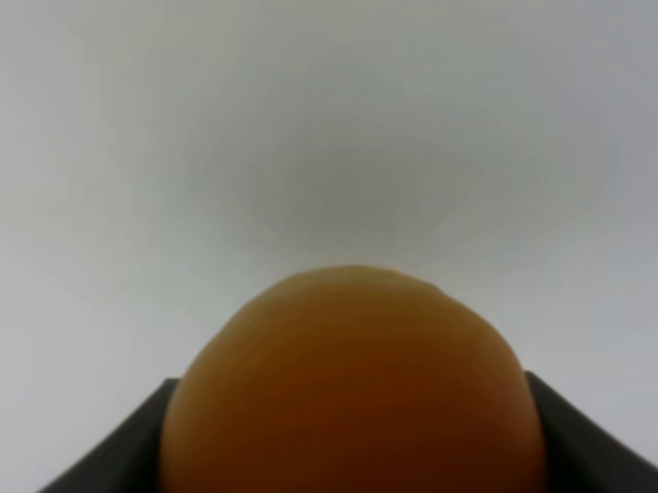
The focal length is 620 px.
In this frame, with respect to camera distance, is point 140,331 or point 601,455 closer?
point 601,455

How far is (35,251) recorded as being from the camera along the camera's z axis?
18.3cm

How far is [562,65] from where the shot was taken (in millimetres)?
175

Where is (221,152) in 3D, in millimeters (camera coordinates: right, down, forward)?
(-31, -27, 177)

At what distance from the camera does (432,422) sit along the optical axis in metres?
0.10

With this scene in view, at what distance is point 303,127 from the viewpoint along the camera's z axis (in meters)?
0.18

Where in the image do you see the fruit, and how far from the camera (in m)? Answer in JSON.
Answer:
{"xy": [355, 385], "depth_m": 0.096}

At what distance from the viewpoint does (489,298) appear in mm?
200

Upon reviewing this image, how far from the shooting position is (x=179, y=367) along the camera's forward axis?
0.20m

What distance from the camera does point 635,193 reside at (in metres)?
0.19

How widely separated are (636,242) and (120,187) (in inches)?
6.16

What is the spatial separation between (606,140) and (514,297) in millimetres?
54

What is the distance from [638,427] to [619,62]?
119 millimetres

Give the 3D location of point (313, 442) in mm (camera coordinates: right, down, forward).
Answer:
(-3, 29, 92)

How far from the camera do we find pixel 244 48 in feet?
0.55

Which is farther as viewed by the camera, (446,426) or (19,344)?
(19,344)

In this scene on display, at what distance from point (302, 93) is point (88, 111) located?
0.06 m

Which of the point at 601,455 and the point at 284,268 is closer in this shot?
the point at 601,455
